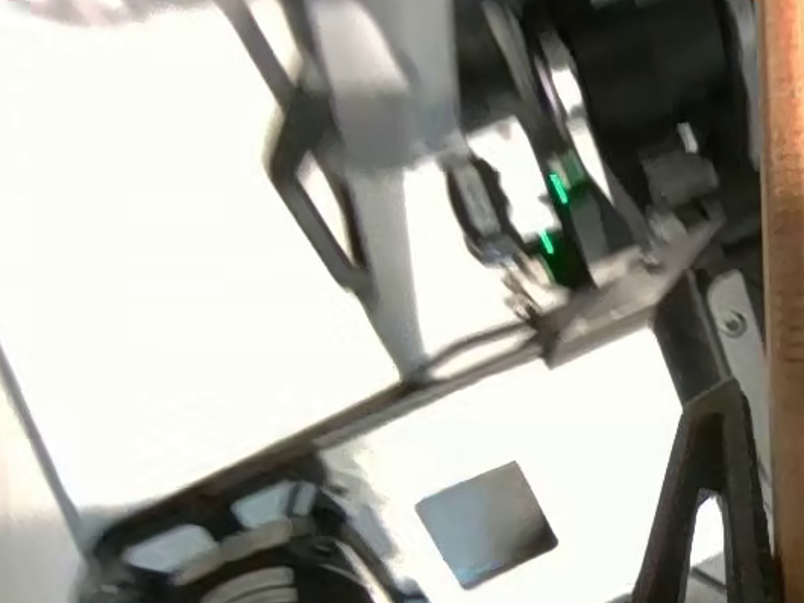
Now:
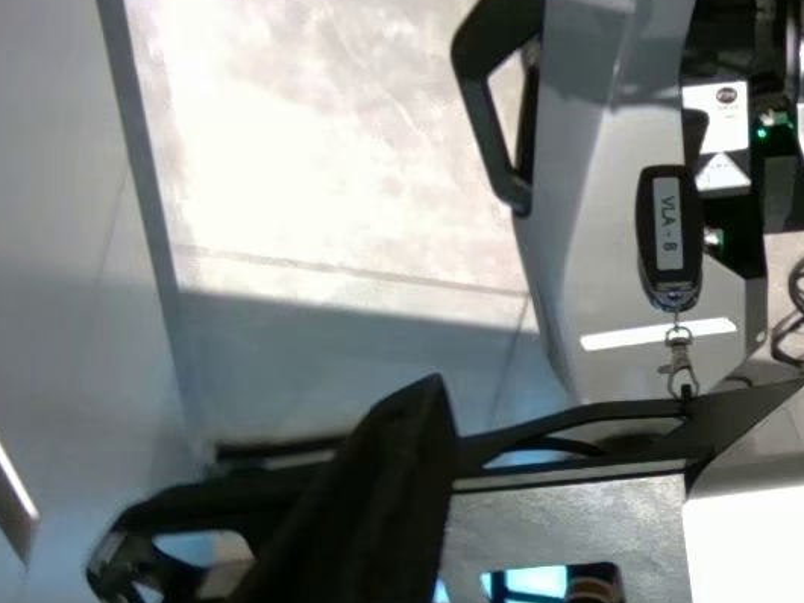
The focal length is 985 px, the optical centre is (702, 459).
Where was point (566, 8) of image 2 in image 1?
[353, 101]
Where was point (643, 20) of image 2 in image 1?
[418, 92]
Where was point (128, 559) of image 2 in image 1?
[108, 583]
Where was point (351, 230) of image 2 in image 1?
[224, 399]
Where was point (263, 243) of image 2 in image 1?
[145, 438]
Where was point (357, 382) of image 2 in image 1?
hidden
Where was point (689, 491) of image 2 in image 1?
[553, 370]
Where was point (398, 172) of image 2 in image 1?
[252, 330]
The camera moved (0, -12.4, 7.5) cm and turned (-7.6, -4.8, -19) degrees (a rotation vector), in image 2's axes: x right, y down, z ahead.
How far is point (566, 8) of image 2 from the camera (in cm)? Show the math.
Match in image 1: (353, 101)
Lens distortion: small
Corrected for the turn = (353, 101) rotated by (7.6, 4.8, 19) degrees = (584, -131)
Disparity in y = -131 - 8 = -139 px
Pixels from centre = -131 - 459 = -590 px
Depth = (focal length * move down - pixels from centre * move ahead) / disparity = (985 * (-12.4) - (-590) * 7.5) / (-139) = (-12214 - (-4425)) / (-139) = -7789 / (-139) = 56.0 cm
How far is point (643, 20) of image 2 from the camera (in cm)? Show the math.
Match in image 1: (418, 92)
Lens distortion: small
Corrected for the turn = (418, 92) rotated by (7.6, 4.8, 19) degrees = (651, -121)
Disparity in y = -121 - 20 = -141 px
Pixels from centre = -121 - 459 = -580 px
Depth = (focal length * move down - pixels from centre * move ahead) / disparity = (985 * (-12.4) - (-580) * 7.5) / (-141) = (-12214 - (-4350)) / (-141) = -7864 / (-141) = 55.8 cm
